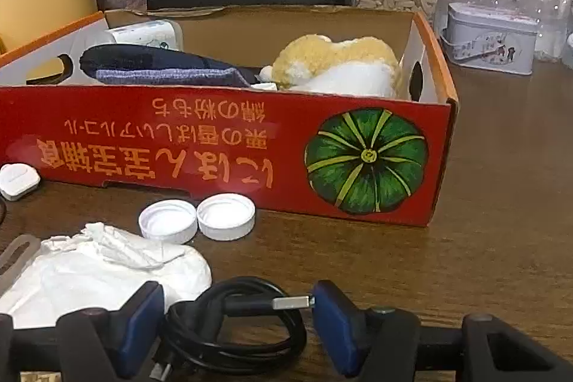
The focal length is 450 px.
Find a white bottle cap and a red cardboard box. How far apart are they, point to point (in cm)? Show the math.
White bottle cap: pixel (226, 217), depth ≈ 22.9 cm
Red cardboard box: pixel (329, 155), depth ≈ 21.2 cm
Difference across the image ≈ 5.9 cm
Depth difference = 22.9 - 21.2 = 1.7 cm
Distance = sqrt(difference across the image^2 + depth difference^2) = sqrt(5.9^2 + 1.7^2) = 6.1 cm
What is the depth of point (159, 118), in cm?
22.8
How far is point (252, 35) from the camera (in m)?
0.42
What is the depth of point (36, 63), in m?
0.36
